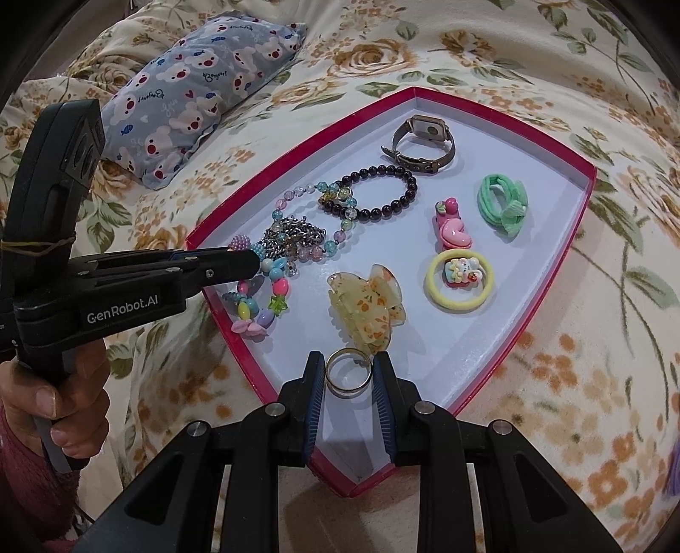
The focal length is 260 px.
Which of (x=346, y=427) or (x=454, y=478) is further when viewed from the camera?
(x=346, y=427)

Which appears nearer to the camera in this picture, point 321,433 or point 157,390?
point 321,433

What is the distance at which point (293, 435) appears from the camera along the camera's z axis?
7.1cm

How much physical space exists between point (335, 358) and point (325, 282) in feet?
0.161

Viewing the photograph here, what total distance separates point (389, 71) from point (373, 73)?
32mm

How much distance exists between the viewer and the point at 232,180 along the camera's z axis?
0.295 metres

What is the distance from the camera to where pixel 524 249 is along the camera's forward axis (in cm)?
13.8

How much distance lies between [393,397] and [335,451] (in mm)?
54

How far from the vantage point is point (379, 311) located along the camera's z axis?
12.0 centimetres

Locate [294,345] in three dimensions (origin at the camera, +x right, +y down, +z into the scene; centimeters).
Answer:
(-2.9, 3.1, 14.7)

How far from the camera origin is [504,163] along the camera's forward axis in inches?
6.92

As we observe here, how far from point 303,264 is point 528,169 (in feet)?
0.681

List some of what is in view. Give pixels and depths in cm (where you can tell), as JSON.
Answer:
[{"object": "gold ring", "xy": [349, 372]}, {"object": "bear-print pillow", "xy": [191, 98], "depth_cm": 35.0}, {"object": "black bead bracelet", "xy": [383, 172]}, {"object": "pink clip", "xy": [451, 230], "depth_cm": 14.4}, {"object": "watch", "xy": [425, 143], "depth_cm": 20.6}, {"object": "steel chain", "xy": [293, 238]}]

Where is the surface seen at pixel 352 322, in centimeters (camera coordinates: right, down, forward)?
(0.3, 1.5, 12.3)

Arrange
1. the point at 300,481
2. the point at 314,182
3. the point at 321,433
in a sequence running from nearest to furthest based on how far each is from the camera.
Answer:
the point at 300,481
the point at 321,433
the point at 314,182

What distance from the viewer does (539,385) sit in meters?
0.099

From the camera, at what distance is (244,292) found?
0.167 metres

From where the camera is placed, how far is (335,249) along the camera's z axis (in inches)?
6.70
